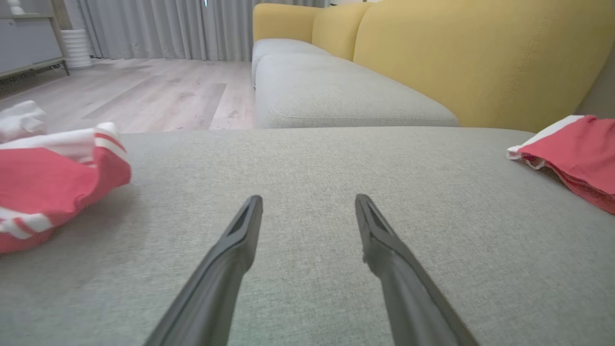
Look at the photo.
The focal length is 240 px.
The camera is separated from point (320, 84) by 70 centimeters.
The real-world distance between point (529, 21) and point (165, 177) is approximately 82 centimeters.
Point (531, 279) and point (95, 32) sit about 431 centimeters from each other.
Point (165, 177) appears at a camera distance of 23 centimeters.
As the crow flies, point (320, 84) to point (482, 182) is 55 centimeters.
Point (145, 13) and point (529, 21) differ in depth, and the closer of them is point (529, 21).
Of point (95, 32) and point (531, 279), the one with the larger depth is point (95, 32).
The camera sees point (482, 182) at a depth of 26 centimeters.
